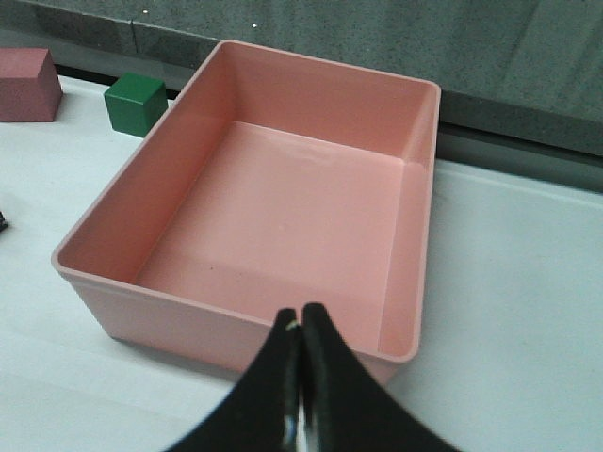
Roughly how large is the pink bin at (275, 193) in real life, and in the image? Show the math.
Physical span ≈ 23.8 cm
Opposite edges: (113, 180), (426, 245)
Span in pixels = √((426 − 113)² + (245 − 180)²) = 320 px
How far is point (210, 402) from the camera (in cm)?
33.4
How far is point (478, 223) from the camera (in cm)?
48.4
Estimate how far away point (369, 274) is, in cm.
42.4
